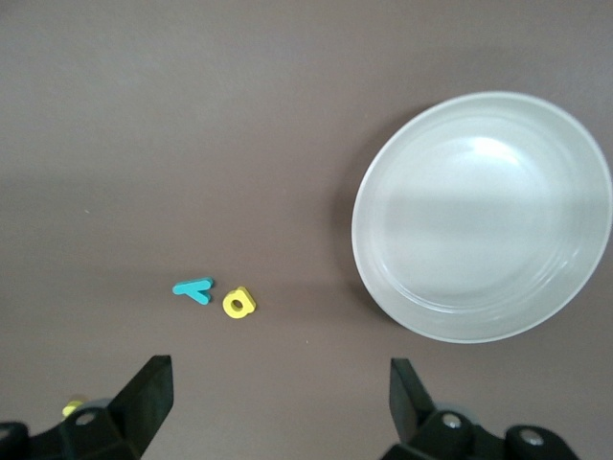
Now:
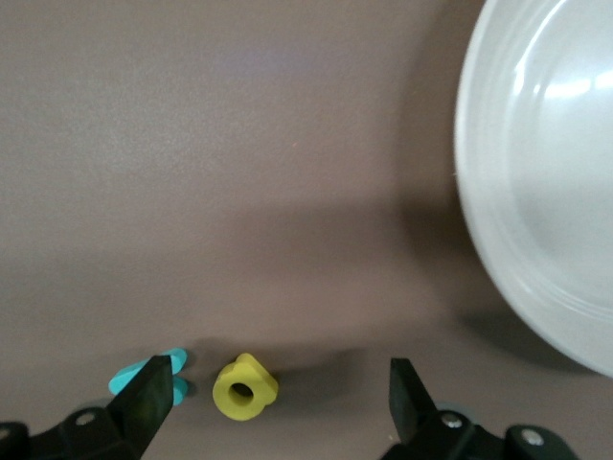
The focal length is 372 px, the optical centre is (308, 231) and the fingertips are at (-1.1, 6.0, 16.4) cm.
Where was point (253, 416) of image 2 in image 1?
[241, 317]
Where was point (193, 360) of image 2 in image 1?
[215, 284]
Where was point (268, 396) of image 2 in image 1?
[250, 308]
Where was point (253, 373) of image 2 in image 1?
[244, 296]
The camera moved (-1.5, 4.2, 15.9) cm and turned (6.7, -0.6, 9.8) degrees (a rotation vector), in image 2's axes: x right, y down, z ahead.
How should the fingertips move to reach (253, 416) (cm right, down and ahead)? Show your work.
Match in image 1: (241, 317)
Lens distortion: small
Corrected for the turn = (241, 317) rotated by (-6.7, 0.6, -9.8) degrees = (263, 374)
Parallax in y = 374 − 416 = -42 px
Pixels from centre = 374 − 231 = 143 px
Depth = (focal length × move down − pixels from centre × move ahead) / parallax = (372 × 4.2 − 143 × 15.9) / (-42) = (1562.4 − 2273.7) / (-42) = -711.3 / (-42) = 16.9 cm
Right of the camera = (x − centre x) × depth / focal length = (253 − 308) × 16.9 / 372 = -2.5 cm
Down from the camera = (y − centre y) × depth / focal length = (416 − 231) × 16.9 / 372 = 8.4 cm
From the fingertips = (right, down, depth) − fingertips = (-2.5, 8.4, 16.9) − (-1.1, 6.0, 16.4) = (-1.4, 2.4, 0.5) cm
Between the fingers? no
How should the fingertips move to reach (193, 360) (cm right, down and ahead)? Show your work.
Match in image 1: (215, 284)
Lens distortion: small
Corrected for the turn = (215, 284) rotated by (-6.7, 0.6, -9.8) degrees = (231, 344)
Parallax in x = 231 − 193 = 38 px
Pixels from centre = 231 − 308 = -77 px
Depth = (focal length × move right − pixels from centre × move ahead) / parallax = (372 × (-1.5) − (-77) × 15.9) / 38 = (-558 − (-1224.3)) / 38 = 666.3 / 38 = 17.5 cm
Right of the camera = (x − centre x) × depth / focal length = (193 − 308) × 17.5 / 372 = -5.4 cm
Down from the camera = (y − centre y) × depth / focal length = (360 − 231) × 17.5 / 372 = 6.1 cm
From the fingertips = (right, down, depth) − fingertips = (-5.4, 6.1, 17.5) − (-1.1, 6.0, 16.4) = (-4.3, 0.1, 1.1) cm
Between the fingers? maybe
